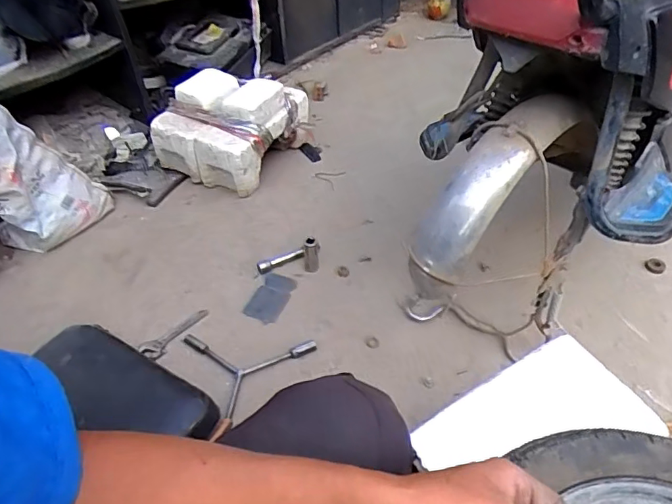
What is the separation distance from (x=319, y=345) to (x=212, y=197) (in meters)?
0.50

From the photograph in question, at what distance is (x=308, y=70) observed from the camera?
1753 millimetres

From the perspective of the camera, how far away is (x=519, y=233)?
3.344 ft

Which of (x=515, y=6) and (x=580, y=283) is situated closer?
(x=515, y=6)

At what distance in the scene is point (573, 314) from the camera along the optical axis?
0.93 m

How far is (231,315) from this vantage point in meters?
0.95

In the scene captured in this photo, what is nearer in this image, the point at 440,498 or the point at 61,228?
the point at 440,498

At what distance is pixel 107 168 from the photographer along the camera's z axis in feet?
4.15

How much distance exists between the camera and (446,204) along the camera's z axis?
2.173 ft

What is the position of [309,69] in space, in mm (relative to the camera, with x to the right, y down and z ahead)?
(-91, -627, 1753)

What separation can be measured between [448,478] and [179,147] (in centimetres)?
102.1

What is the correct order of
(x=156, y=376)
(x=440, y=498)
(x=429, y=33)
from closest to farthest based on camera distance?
1. (x=440, y=498)
2. (x=156, y=376)
3. (x=429, y=33)

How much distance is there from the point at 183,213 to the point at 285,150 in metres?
0.34

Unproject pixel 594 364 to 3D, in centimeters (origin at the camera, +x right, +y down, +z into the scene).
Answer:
(28.3, 12.4, 56.0)

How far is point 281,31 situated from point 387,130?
1.682 ft

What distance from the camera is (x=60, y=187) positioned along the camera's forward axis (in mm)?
1064

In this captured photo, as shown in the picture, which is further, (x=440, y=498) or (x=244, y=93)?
(x=244, y=93)

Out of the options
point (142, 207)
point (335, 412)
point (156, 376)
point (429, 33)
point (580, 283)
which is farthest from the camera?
point (429, 33)

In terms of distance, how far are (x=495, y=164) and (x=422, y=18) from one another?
1783 mm

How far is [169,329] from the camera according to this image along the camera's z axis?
928mm

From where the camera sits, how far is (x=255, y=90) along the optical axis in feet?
4.04

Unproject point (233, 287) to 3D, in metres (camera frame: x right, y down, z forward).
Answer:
(-0.201, 0.070, 1.003)

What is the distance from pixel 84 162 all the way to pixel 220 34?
0.55m
